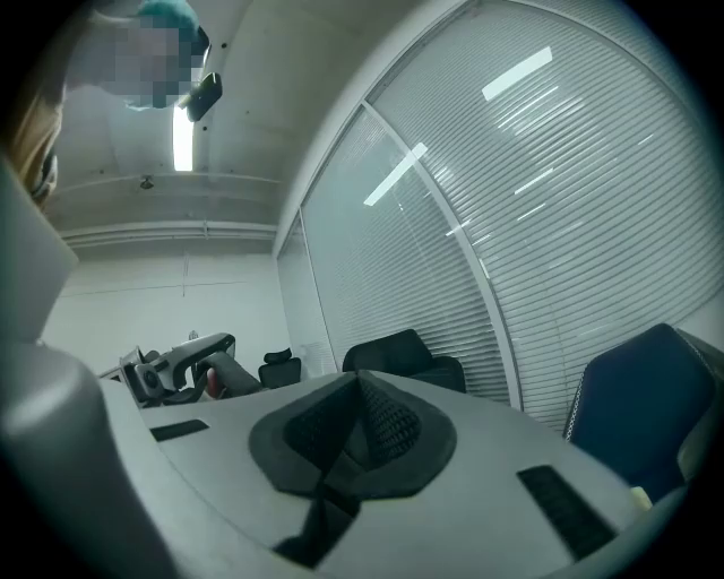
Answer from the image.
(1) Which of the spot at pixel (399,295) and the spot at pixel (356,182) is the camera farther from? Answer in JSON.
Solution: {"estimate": "spot at pixel (356,182)"}
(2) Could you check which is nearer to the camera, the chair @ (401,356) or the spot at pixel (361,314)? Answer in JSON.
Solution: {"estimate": "chair @ (401,356)"}
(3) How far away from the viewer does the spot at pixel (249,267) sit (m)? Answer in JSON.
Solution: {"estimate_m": 2.203}
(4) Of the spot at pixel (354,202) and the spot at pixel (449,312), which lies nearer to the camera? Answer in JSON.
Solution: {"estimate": "spot at pixel (449,312)"}
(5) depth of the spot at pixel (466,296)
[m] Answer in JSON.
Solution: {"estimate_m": 0.539}
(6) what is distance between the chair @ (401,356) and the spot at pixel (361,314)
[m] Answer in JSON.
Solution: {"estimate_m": 0.395}
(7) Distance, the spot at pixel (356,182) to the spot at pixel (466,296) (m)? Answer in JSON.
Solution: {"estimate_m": 0.860}
